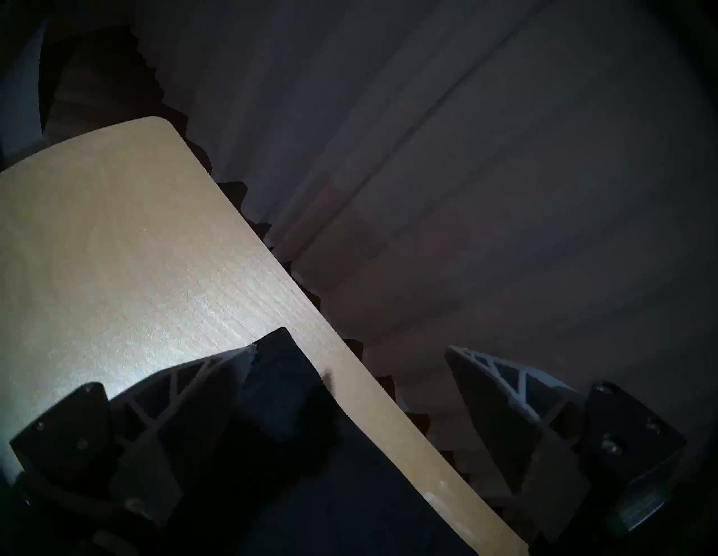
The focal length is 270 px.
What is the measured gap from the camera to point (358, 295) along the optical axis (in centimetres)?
103.3

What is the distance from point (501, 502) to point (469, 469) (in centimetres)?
27.4

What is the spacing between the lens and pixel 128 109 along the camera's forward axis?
98.6cm

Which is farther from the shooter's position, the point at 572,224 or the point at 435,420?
the point at 435,420

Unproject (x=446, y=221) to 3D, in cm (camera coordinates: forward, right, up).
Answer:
(70.7, 24.2, 14.4)

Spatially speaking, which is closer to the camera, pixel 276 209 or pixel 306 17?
pixel 306 17

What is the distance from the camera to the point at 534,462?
0.191 ft

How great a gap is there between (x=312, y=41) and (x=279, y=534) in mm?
943

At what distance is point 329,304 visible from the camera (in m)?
1.16

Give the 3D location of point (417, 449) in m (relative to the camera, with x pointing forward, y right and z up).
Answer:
(0.273, 0.067, -0.184)

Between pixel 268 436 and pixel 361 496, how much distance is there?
10.1 cm

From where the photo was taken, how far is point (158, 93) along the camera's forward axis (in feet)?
3.63

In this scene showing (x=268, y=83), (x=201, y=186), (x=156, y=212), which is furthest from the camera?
(x=268, y=83)

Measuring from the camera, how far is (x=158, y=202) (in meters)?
0.23

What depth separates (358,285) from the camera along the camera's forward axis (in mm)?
1009

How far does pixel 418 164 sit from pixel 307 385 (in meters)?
0.61

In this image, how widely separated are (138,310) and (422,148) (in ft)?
2.16

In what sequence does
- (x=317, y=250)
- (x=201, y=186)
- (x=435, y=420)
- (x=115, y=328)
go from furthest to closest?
1. (x=435, y=420)
2. (x=317, y=250)
3. (x=201, y=186)
4. (x=115, y=328)

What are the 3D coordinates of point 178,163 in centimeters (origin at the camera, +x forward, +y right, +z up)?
(25.1, -17.6, 11.3)

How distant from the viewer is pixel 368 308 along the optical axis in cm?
104.1

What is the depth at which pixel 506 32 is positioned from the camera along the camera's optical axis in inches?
16.91

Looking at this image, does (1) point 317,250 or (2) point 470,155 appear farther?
(1) point 317,250

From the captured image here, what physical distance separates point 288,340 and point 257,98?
0.92 m
